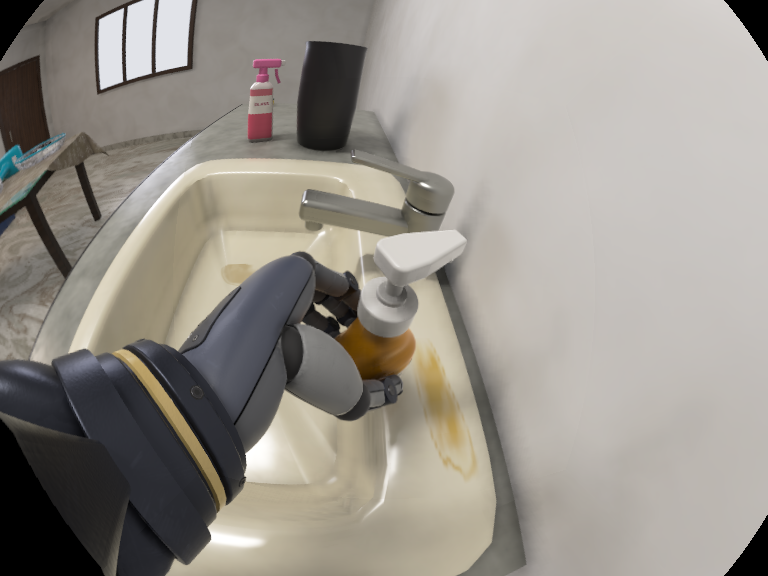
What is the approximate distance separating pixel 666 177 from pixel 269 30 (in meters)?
3.546

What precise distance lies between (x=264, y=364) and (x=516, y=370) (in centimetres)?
23.8

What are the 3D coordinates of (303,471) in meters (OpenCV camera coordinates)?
(-0.103, 0.235, 0.278)

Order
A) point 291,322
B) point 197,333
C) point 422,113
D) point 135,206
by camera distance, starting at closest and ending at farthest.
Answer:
1. point 197,333
2. point 291,322
3. point 135,206
4. point 422,113

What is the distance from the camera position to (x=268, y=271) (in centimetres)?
11.1

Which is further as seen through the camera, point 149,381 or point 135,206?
point 135,206

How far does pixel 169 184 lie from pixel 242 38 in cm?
311.6

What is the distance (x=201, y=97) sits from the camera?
2165mm

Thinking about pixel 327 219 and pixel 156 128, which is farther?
pixel 156 128

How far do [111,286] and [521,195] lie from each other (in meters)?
0.518

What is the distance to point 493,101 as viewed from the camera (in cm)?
26.1

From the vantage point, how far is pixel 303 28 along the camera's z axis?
1.859 m

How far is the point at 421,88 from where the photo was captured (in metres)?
0.499

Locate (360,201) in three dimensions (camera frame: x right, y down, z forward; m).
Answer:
(-0.027, -0.101, 0.301)

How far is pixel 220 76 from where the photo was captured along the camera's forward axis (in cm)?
204.7

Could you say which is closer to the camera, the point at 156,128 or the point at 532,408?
the point at 532,408

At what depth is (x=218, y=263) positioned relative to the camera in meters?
0.468

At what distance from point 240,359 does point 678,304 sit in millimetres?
215

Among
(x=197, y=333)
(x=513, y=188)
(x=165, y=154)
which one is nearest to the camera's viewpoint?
(x=197, y=333)

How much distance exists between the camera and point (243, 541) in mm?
124

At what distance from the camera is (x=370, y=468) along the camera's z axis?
0.723ft

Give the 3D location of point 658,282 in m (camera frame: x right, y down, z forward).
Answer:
(0.168, -0.003, 0.103)

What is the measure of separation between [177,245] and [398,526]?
21.55 inches
